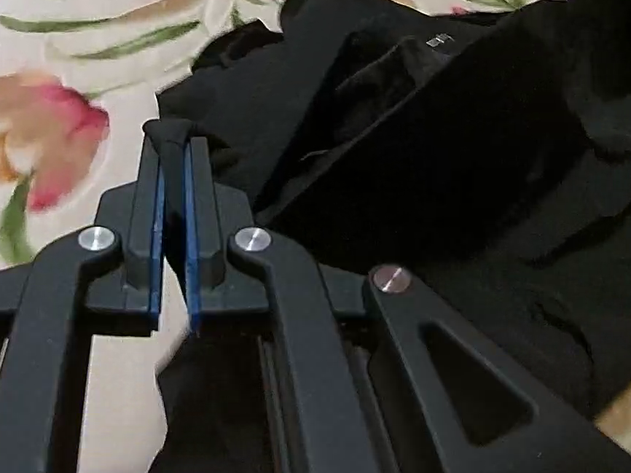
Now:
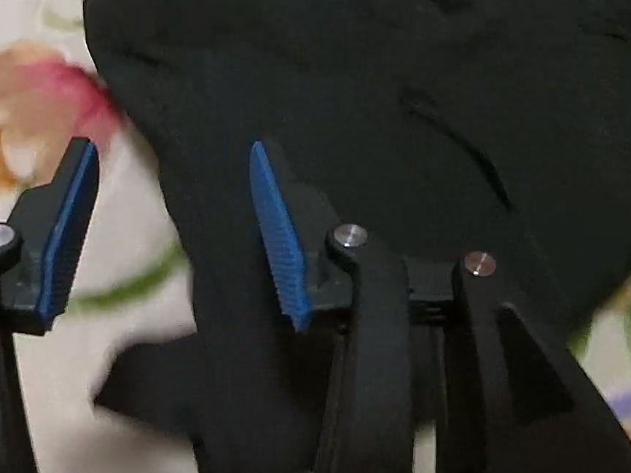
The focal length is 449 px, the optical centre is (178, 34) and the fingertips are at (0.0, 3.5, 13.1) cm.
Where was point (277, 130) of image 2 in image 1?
[244, 148]
